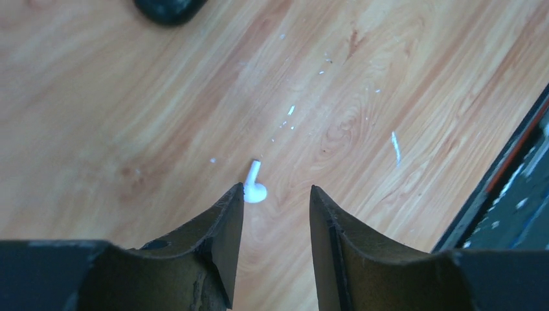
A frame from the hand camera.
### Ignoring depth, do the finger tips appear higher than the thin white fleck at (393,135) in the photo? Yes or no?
No.

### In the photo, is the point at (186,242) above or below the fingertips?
Below.

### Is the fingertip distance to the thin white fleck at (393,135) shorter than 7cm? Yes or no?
No.

